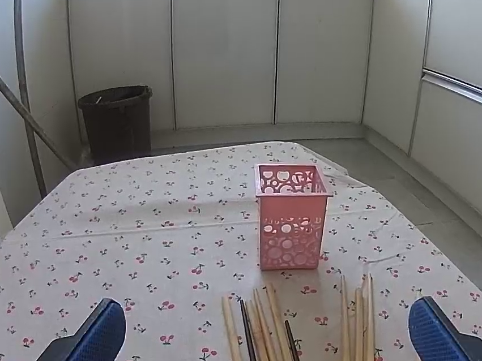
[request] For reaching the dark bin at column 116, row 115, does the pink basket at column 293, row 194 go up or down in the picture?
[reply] Up
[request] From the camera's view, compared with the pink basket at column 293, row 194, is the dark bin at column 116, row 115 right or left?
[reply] Left
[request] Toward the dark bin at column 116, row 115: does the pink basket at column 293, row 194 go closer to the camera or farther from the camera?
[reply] Farther
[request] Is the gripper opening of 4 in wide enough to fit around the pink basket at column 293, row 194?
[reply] Yes
